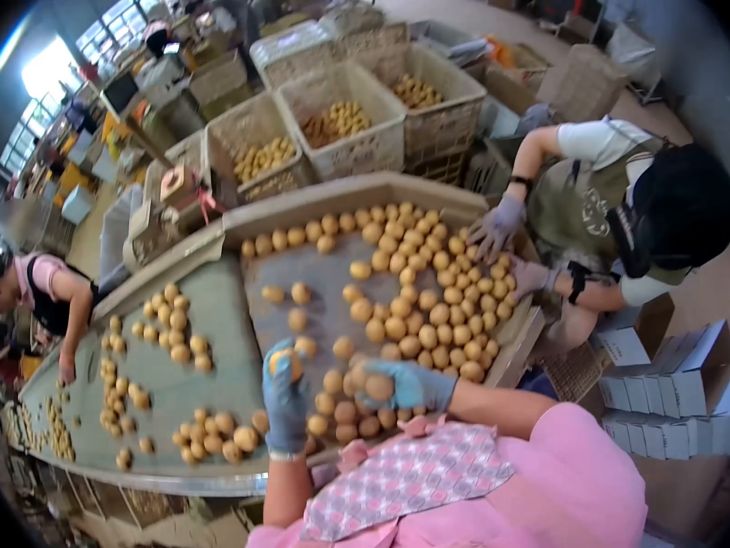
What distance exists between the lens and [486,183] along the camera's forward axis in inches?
42.63

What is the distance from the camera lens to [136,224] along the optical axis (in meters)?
0.523

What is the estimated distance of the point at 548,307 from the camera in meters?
0.749

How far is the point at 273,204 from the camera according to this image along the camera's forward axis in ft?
1.955

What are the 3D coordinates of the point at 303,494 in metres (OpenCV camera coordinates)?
(-0.107, 0.370, 0.355)

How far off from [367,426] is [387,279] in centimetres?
33.9

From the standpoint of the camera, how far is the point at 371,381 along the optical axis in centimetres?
45.3

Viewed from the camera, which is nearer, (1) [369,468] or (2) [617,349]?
(1) [369,468]

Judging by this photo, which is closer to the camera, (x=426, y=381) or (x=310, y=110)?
(x=426, y=381)

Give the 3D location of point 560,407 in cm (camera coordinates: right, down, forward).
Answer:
(29.6, 20.3, 31.4)

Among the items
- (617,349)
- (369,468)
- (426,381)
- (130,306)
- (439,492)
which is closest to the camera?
(439,492)

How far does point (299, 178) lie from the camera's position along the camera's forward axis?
34.88 inches

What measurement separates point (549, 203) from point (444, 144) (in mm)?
475

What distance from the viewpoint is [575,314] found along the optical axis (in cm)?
58.8

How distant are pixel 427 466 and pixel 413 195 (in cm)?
59.4

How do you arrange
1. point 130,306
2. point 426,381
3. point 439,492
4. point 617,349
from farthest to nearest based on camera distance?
point 617,349 → point 130,306 → point 426,381 → point 439,492

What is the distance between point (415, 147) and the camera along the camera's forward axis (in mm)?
998

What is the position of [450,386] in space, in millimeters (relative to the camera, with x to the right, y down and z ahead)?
(137, 180, 409)

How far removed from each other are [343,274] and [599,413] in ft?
5.752

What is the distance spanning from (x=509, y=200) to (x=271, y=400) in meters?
0.653

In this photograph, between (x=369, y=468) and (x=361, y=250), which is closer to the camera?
(x=369, y=468)

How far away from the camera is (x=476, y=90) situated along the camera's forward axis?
31.56 inches

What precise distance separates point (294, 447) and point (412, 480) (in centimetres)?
20.7
